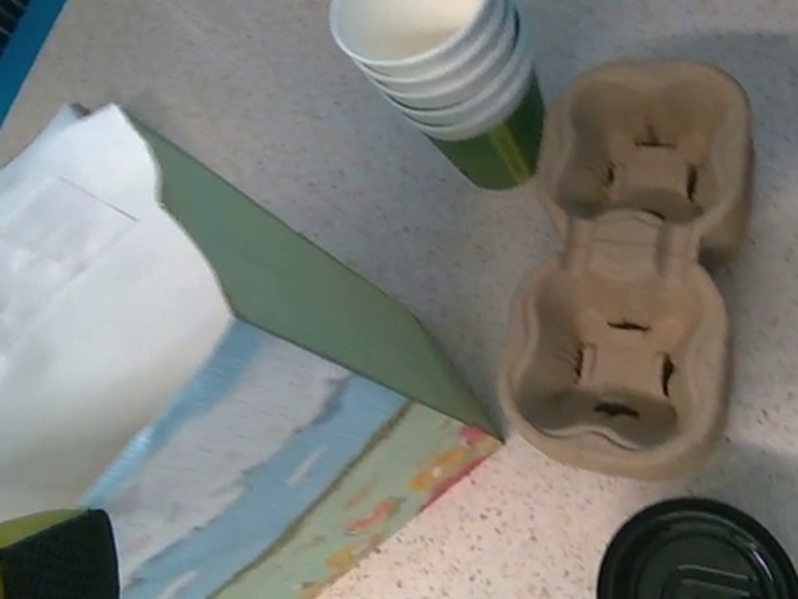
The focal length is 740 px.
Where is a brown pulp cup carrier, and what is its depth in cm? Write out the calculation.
Location: (613, 379)
Opposite edges: (603, 472), (654, 63)
Apparent size = sqrt((654 - 603)^2 + (472 - 63)^2) = 412 px
Actual size: about 21.4 cm
Depth = focal length * actual size / apparent size = 740 * 21.4 / 412 = 38.4 cm
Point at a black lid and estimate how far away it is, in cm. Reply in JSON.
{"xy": [701, 598], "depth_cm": 33.9}
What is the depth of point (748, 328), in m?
0.416
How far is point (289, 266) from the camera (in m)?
0.291
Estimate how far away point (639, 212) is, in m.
0.367
